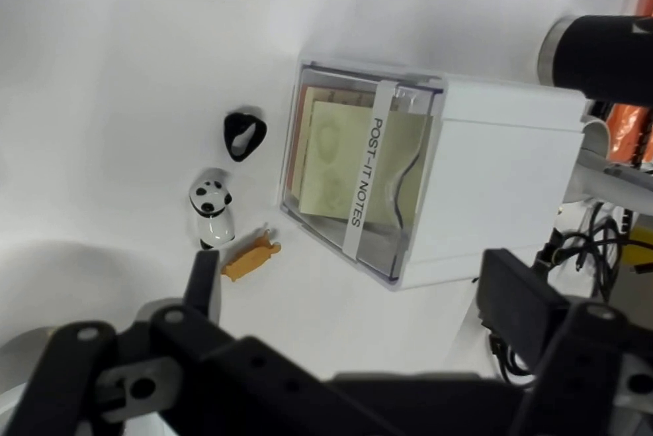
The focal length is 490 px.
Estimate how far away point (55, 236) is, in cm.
30.4
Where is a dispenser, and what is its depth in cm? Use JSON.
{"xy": [429, 177], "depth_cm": 23.1}
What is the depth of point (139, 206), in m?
0.320
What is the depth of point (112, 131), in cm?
29.5
